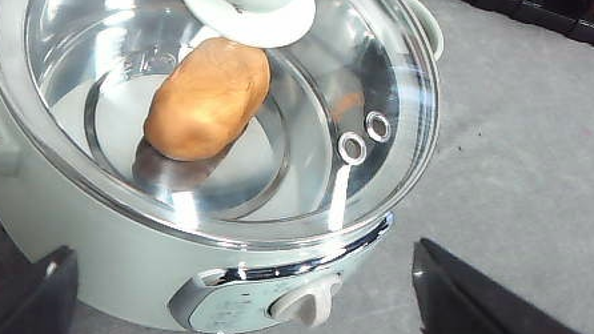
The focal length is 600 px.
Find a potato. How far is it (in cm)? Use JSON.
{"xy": [205, 101], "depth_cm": 33.4}
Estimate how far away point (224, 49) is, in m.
0.35
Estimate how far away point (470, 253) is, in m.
0.46
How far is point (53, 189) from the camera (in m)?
0.26
